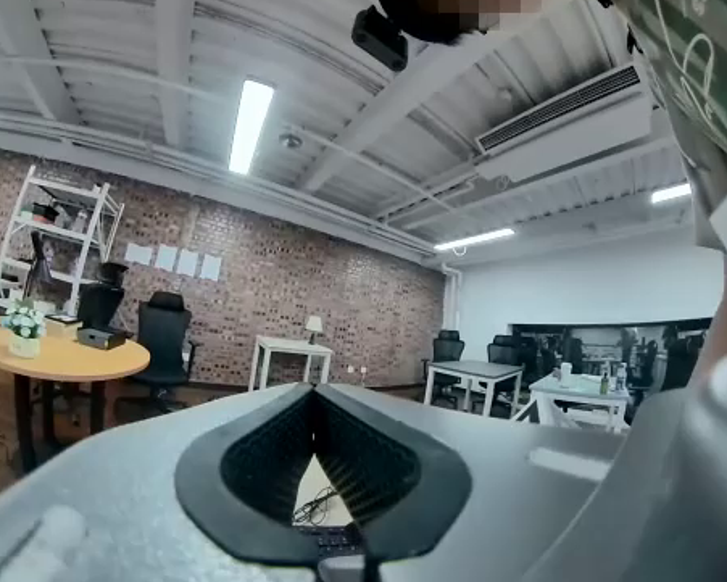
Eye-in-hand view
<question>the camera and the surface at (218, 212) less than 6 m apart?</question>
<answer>Yes</answer>
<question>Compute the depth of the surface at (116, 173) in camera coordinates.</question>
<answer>1.73 m</answer>
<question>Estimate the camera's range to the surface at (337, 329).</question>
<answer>3.59 m</answer>
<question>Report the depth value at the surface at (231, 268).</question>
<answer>2.68 m</answer>
